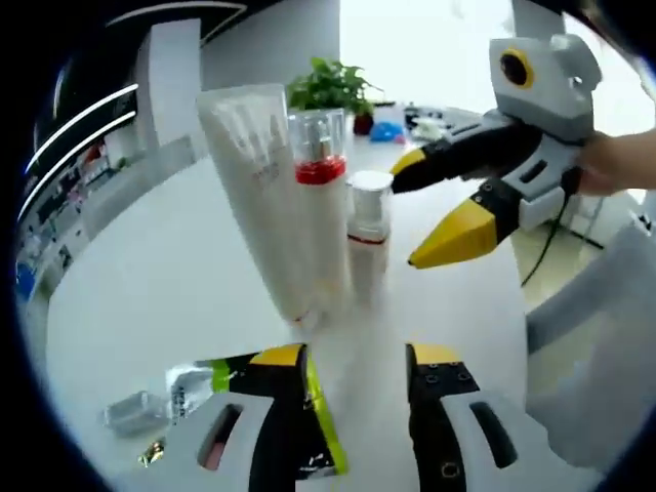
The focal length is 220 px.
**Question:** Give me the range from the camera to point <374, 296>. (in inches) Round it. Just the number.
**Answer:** 8

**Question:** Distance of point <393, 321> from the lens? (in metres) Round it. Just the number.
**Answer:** 0.19

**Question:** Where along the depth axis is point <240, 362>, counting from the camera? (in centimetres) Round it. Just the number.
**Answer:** 16

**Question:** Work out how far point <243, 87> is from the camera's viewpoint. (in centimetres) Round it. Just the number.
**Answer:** 7

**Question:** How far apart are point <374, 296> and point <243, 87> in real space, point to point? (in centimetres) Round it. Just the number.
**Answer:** 20

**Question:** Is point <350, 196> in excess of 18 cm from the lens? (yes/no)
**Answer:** no

